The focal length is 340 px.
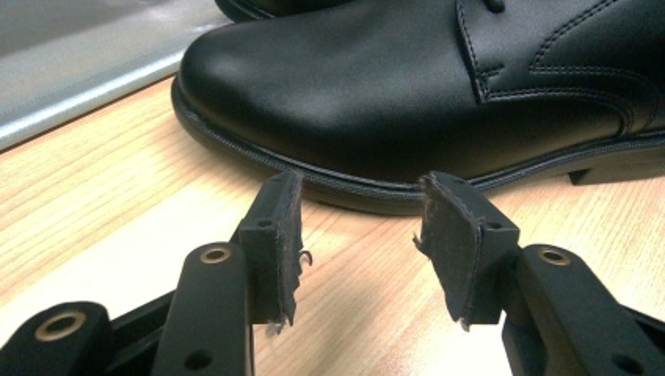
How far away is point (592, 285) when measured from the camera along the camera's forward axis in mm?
61

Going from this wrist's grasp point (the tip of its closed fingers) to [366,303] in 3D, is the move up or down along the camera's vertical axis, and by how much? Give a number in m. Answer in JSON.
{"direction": "down", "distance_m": 0.040}

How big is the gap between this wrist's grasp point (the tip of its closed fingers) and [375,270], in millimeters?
47

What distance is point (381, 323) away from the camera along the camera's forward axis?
0.14m

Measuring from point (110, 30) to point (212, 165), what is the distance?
0.503 feet

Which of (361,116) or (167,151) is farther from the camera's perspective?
(167,151)

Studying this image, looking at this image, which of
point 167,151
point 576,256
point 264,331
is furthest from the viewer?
point 167,151

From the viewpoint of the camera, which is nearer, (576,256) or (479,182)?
(576,256)

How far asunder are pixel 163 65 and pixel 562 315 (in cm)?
24.0

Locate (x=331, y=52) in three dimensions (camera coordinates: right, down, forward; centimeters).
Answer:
(0.0, -6.0, 14.9)

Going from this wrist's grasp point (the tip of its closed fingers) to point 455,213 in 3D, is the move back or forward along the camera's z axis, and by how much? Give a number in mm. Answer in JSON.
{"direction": "back", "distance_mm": 30}

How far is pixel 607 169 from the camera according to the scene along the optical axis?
0.17 m

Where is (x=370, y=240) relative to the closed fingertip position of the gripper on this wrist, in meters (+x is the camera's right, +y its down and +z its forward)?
(0.008, 0.017, 0.044)

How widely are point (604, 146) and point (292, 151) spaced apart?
0.14m

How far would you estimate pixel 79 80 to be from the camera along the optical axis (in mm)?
209

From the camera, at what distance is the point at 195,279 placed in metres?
0.07

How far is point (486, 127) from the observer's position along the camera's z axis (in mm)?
142

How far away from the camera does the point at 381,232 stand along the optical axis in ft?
0.53

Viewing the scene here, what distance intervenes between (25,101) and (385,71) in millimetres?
207

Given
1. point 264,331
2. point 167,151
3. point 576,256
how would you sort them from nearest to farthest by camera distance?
point 576,256 → point 264,331 → point 167,151

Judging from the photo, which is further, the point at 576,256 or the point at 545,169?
the point at 545,169

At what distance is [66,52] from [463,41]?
249 millimetres

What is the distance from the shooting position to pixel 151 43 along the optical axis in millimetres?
236

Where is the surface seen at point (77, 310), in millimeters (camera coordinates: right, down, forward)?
(-43, 21, 57)

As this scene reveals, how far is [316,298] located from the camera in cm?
14.1

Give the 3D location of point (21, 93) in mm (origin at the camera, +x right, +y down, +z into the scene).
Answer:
(-184, -56, 200)
